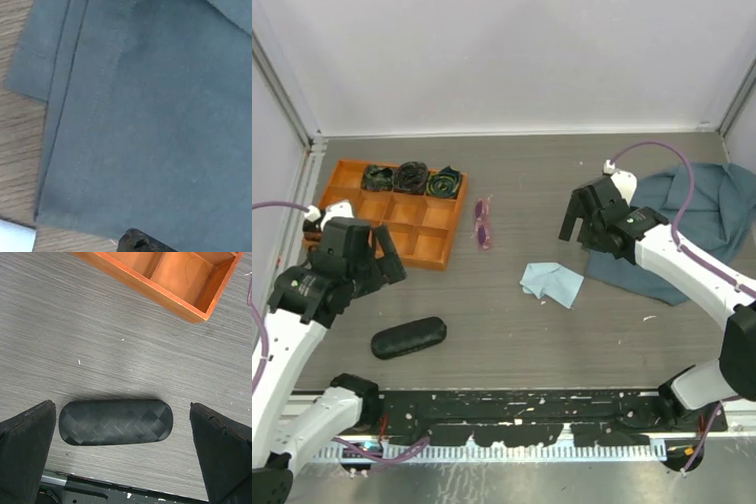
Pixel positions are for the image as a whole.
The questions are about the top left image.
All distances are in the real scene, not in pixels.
distance point (144,251) to point (57,155):
13.2 cm.
camera range to point (207,170):
25.6 cm.
depth to point (57,155):
25.4 cm.
point (242,179) distance from lens:
25.5 cm.
farther of point (213,1) and point (144,251):
Point (213,1).
point (1,153) range from camera:
25.5 cm.
point (220,130) observed depth:
25.2 cm.
